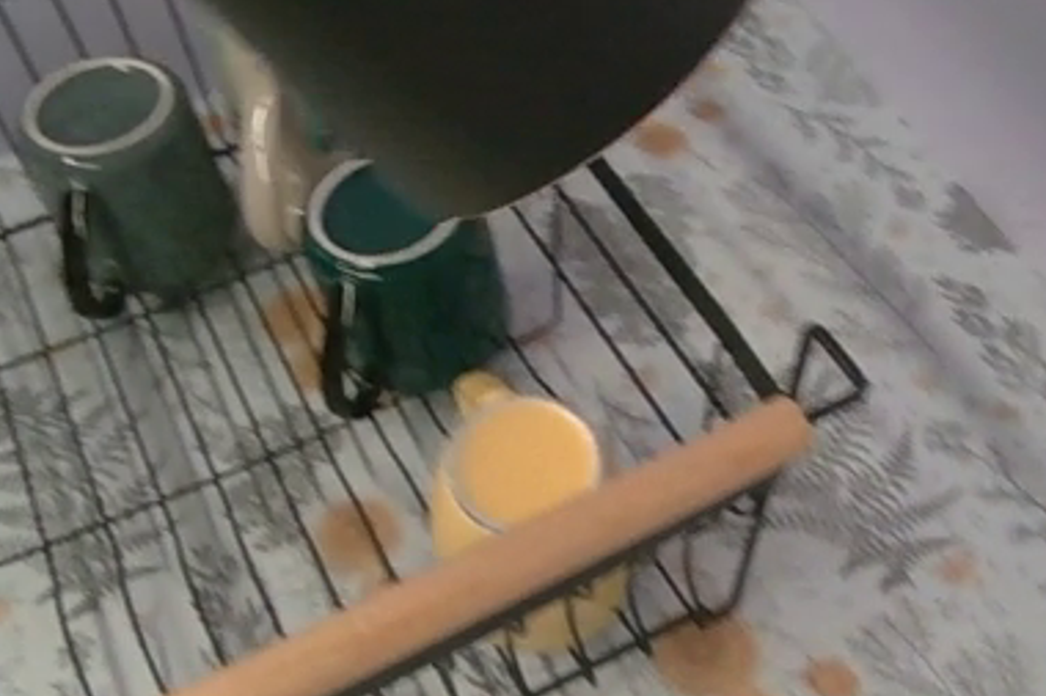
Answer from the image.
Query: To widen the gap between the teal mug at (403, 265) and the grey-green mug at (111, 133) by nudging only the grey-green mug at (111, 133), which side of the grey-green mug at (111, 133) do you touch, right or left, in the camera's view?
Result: right
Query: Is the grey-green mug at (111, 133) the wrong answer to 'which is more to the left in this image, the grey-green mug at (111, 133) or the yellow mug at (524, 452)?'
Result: no
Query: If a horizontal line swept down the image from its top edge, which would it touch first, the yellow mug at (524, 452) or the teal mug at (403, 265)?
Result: the teal mug
